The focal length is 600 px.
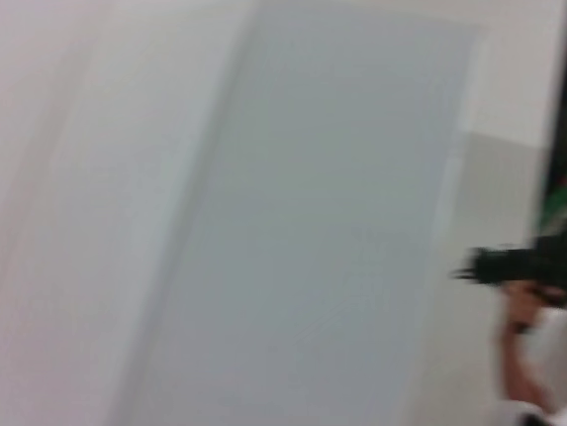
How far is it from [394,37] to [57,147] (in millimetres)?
590

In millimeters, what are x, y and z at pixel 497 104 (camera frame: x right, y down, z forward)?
(676, -344, 1925)

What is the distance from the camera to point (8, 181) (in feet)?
1.685

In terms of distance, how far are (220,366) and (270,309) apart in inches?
4.05

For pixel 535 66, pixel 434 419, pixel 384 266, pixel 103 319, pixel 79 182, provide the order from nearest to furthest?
pixel 79 182 → pixel 103 319 → pixel 384 266 → pixel 434 419 → pixel 535 66

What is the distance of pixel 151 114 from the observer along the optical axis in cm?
73.6

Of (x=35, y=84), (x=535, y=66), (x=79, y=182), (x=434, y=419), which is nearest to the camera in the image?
(x=35, y=84)

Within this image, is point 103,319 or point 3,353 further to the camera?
point 103,319

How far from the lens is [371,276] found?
33.39 inches

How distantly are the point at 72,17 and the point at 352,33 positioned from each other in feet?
1.721

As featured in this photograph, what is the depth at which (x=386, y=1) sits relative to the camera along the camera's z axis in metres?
2.051

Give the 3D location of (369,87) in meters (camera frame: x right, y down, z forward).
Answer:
(0.133, -0.193, 0.932)

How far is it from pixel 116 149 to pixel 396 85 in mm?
460

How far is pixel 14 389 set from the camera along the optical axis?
0.591 meters

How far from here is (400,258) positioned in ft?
2.801

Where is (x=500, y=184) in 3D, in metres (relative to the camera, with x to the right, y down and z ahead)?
(0.659, -0.086, 1.847)

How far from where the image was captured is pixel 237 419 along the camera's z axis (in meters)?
0.810

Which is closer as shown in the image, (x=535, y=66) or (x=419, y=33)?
(x=419, y=33)

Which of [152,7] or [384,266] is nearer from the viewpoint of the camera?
[152,7]

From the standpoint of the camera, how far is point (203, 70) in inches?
33.57

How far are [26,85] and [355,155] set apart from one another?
1.670 feet

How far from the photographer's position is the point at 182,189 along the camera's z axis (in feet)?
2.892

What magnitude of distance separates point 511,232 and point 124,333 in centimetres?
134.0
